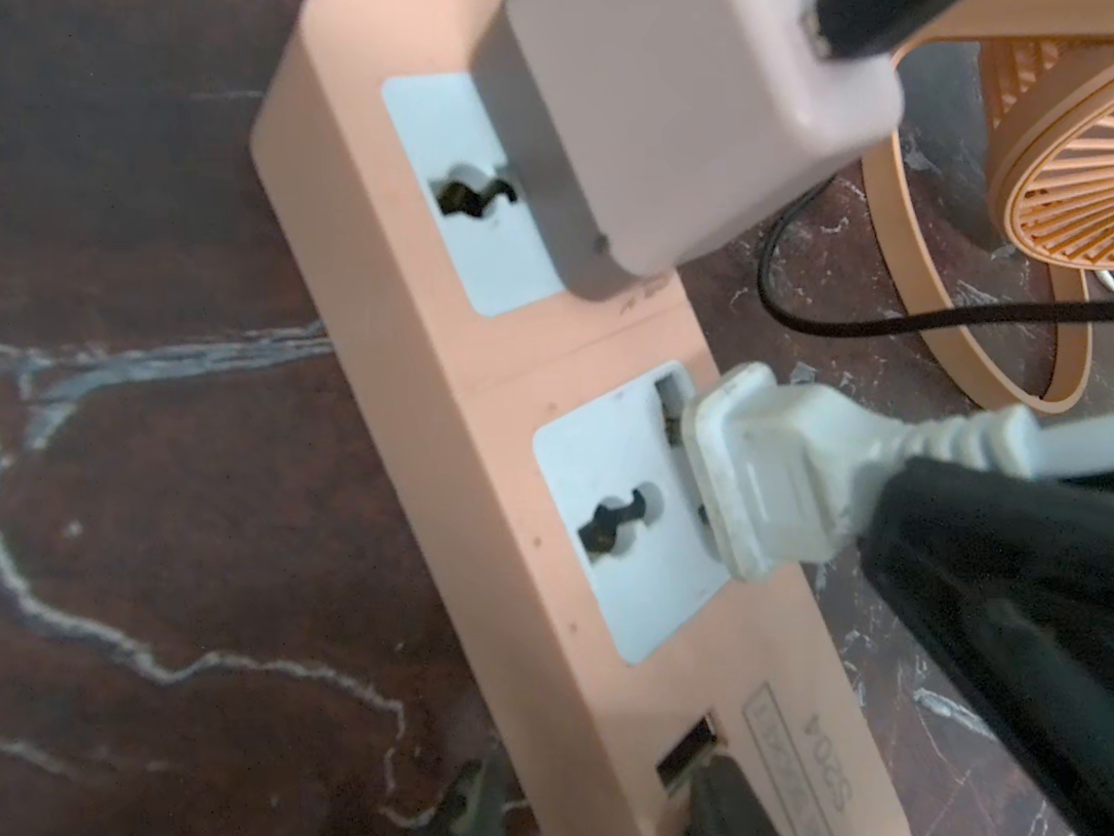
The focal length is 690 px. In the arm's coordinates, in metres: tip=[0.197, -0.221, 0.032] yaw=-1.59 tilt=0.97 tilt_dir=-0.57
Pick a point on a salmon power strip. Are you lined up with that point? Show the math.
Salmon power strip: pixel (452, 379)
Where the gripper would land if lowered vertically: (591, 784)
Error right in the image ≈ -0.027 m
Error up in the image ≈ 0.048 m
Image right, in the arm's axes = (cos(yaw), sin(yaw)) = (cos(-1.59), sin(-1.59)) = (-0.019, -1.000)
Image up, in the arm's axes = (-sin(yaw), cos(yaw)) = (1.000, -0.019)
Move = error right × image right + error up × image up = -0.027 × (-0.019, -1.000) + 0.048 × (1.000, -0.019) = (0.049, 0.026) m
Goal = tip + move = (0.197, -0.221) + (0.049, 0.026) = (0.246, -0.195) m
Distance to move = √(0.049² + 0.026²) = 0.055 m
Lined up (within 0.02 m)? 0.055 ≥ 0.02, so no
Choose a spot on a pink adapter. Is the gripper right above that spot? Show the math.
Pink adapter: pixel (687, 90)
Where the gripper would land if lowered vertically: (591, 784)
Error right in the image ≈ -0.016 m, ignoring height (the point only appears right of the landing spot because of the viewpoint)
Error up in the image ≈ 0.073 m
Image right, in the arm's axes = (cos(yaw), sin(yaw)) = (cos(-1.59), sin(-1.59)) = (-0.019, -1.000)
Image up, in the arm's axes = (-sin(yaw), cos(yaw)) = (1.000, -0.019)
Move = error right × image right + error up × image up = -0.016 × (-0.019, -1.000) + 0.073 × (1.000, -0.019) = (0.073, 0.015) m
Goal = tip + move = (0.197, -0.221) + (0.073, 0.015) = (0.270, -0.206) m
Distance to move = √(0.073² + 0.015²) = 0.075 m
Lined up (within 0.02 m)? 0.075 ≥ 0.02, so no
